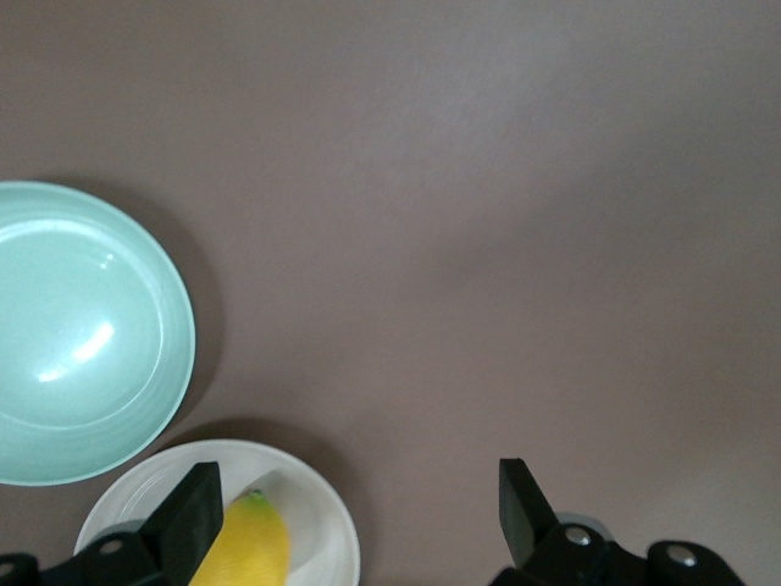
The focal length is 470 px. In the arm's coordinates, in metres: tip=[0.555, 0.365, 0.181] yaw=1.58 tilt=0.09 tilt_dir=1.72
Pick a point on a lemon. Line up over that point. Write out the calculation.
Lemon: at (248, 554)
Spot straight below the gripper: (353, 352)
Error right in the picture ≈ -0.067 m
Error up in the picture ≈ -0.107 m
Picture right, in the arm's axes = (cos(yaw), sin(yaw)) = (cos(1.58), sin(1.58)) = (-0.009, 1.000)
Picture up, in the arm's axes = (-sin(yaw), cos(yaw)) = (-1.000, -0.009)
Move = error right · picture right + error up · picture up = -0.067 · (-0.009, 1.000) + (-0.107) · (-1.000, -0.009) = (0.108, -0.066) m
Goal = tip + move = (0.555, 0.365) + (0.108, -0.066) = (0.663, 0.299) m
Length of the move = √(0.108² + (-0.066)²) = 0.127 m
Lined up to begin with (within 0.02 m)? 0.127 ≥ 0.02, so no
